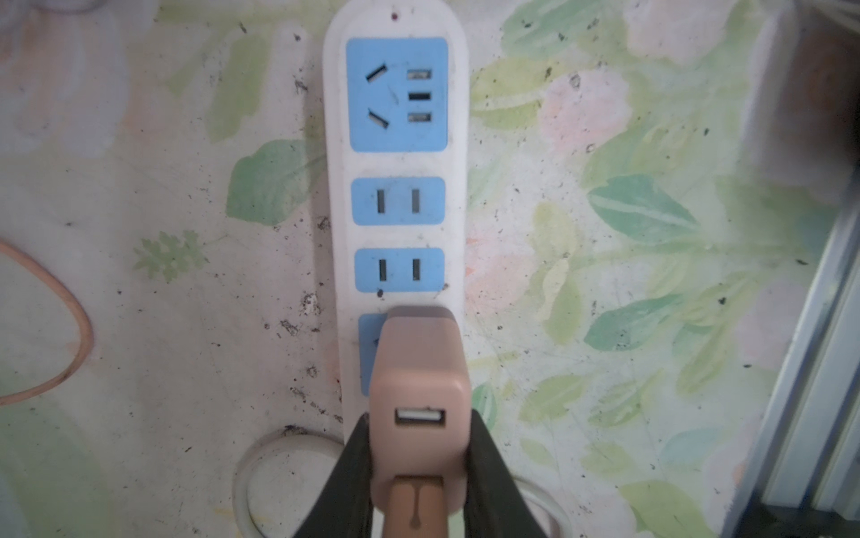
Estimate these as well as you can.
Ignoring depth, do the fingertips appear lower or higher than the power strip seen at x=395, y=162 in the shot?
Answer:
Lower.
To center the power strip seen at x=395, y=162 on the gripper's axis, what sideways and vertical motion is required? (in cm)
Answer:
Left: 1 cm, up: 7 cm.
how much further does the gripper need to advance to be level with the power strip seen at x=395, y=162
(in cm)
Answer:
5 cm.
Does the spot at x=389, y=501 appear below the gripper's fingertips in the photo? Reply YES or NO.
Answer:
YES.
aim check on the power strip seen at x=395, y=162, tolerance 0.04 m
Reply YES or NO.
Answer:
NO.
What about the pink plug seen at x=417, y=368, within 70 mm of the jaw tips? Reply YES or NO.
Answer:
YES.
